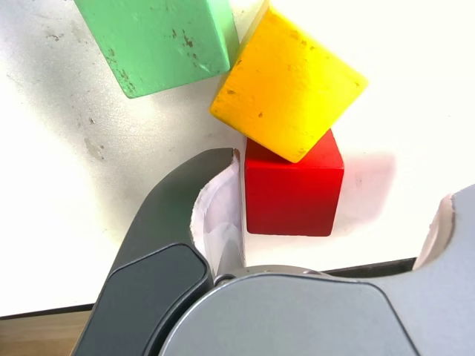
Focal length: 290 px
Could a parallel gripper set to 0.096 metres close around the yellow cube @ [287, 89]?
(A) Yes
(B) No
A

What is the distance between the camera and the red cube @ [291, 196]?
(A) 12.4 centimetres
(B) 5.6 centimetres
A

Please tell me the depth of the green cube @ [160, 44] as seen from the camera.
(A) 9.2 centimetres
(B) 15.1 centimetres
A

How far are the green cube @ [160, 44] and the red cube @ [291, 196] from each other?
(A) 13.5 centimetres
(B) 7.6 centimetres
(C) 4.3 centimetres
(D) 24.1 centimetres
B

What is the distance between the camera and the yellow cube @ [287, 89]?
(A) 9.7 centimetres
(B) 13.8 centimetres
A

